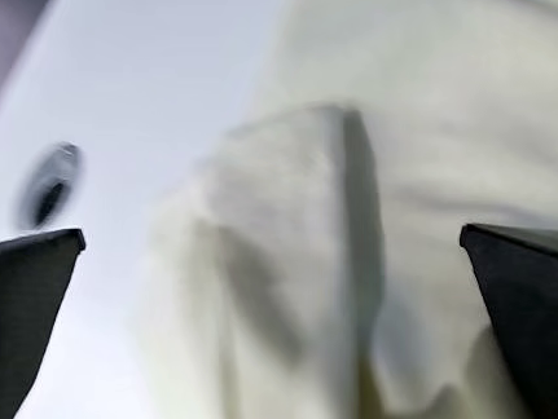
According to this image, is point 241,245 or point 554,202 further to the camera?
point 241,245

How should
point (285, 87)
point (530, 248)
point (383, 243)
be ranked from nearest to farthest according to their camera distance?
1. point (530, 248)
2. point (383, 243)
3. point (285, 87)

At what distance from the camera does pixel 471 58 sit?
0.396 ft

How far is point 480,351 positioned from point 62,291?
9.8 centimetres

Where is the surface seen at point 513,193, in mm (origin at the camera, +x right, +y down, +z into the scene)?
(61, -4, 99)

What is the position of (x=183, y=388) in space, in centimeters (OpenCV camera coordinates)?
(-3.4, 6.3, 13.7)

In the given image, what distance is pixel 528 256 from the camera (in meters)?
0.069

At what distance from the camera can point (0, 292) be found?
0.238ft

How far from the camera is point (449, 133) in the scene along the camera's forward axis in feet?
0.378

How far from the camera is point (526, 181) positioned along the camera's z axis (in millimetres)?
98

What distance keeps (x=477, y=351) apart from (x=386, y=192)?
53 mm

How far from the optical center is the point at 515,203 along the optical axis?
3.85 inches

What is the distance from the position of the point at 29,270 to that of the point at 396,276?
87 mm

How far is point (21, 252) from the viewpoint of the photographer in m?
0.080

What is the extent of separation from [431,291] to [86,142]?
0.240 metres

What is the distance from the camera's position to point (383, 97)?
135mm

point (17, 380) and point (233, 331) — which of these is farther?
point (233, 331)

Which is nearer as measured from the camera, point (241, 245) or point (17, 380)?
point (17, 380)

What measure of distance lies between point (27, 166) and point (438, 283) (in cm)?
29.9

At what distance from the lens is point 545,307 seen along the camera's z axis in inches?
2.53

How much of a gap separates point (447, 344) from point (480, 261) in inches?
0.97

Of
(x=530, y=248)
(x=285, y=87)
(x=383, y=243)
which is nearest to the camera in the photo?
(x=530, y=248)

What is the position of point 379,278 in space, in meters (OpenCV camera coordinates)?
(0.029, 0.020, 0.110)
